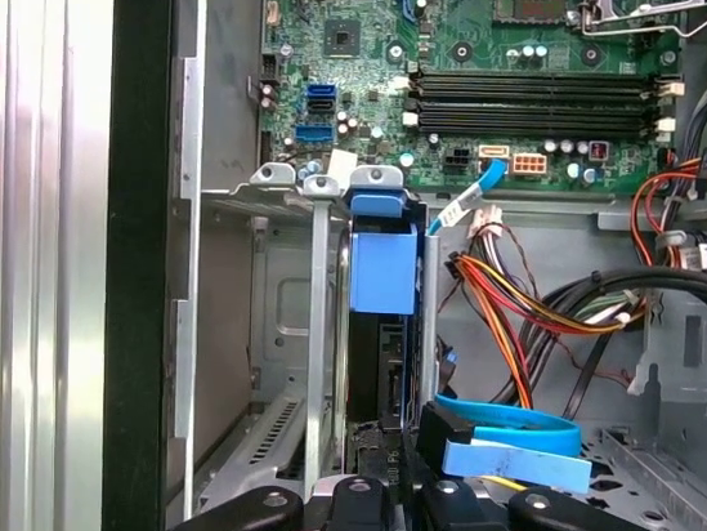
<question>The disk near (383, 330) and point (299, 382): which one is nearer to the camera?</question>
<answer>The disk near (383, 330)</answer>
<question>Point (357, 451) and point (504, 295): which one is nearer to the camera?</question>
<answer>Point (357, 451)</answer>
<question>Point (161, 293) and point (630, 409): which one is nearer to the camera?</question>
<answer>Point (161, 293)</answer>
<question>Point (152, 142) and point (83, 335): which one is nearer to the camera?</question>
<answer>Point (152, 142)</answer>
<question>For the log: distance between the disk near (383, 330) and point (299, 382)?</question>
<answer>Approx. 0.17 metres</answer>
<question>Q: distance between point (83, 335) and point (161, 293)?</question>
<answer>Approx. 0.23 metres</answer>
